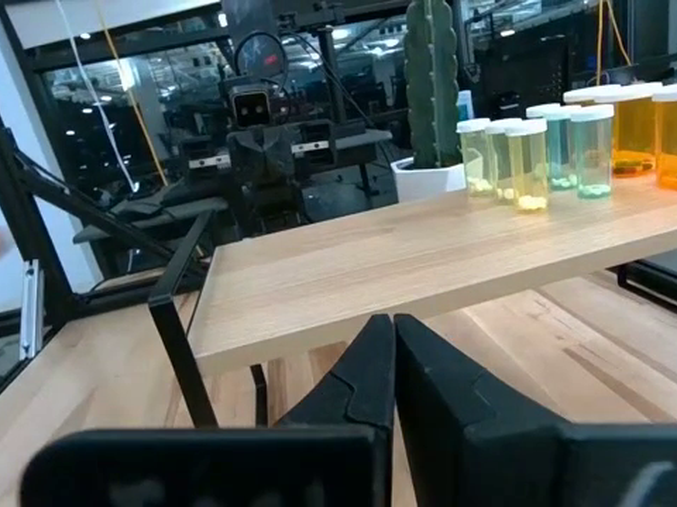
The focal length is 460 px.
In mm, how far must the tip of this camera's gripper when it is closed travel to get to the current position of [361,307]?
121

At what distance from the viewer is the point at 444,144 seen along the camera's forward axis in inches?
24.23

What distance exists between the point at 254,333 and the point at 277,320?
1.4 cm

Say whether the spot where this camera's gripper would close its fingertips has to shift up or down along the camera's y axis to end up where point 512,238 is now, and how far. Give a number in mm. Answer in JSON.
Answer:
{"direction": "up", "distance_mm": 28}

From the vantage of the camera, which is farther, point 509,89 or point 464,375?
point 509,89

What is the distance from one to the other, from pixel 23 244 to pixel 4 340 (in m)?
0.155

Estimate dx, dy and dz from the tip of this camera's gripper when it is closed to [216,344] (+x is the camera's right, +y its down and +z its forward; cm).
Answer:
(-7.4, 2.6, 11.5)

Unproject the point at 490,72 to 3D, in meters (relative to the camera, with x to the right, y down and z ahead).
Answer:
(0.760, -0.906, 2.247)

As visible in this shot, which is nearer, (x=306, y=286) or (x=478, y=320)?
(x=306, y=286)

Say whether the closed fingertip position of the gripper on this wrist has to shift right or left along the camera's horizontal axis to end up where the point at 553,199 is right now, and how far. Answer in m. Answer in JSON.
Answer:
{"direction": "right", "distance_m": 0.146}

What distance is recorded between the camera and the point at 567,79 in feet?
7.780

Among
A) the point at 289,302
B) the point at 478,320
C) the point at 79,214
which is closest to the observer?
the point at 289,302

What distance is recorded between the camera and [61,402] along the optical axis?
0.498 meters

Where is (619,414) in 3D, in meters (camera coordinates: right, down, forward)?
(0.202, 0.116, 0.316)

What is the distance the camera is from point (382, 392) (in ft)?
0.218

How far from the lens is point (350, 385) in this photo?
69 millimetres

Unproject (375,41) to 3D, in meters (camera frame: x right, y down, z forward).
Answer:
(0.298, -1.669, 3.572)

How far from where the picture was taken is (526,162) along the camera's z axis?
0.997 ft

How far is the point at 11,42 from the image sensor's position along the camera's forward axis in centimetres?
325.4

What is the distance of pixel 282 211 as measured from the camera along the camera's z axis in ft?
2.451

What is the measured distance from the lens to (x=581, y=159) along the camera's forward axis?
1.035 feet

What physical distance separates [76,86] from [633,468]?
13.540 feet

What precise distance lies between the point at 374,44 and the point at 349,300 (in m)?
3.740

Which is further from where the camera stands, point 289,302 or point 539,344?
point 539,344

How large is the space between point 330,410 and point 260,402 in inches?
15.22

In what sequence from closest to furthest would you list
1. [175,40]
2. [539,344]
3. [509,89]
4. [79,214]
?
1. [539,344]
2. [79,214]
3. [509,89]
4. [175,40]

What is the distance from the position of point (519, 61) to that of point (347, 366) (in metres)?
2.595
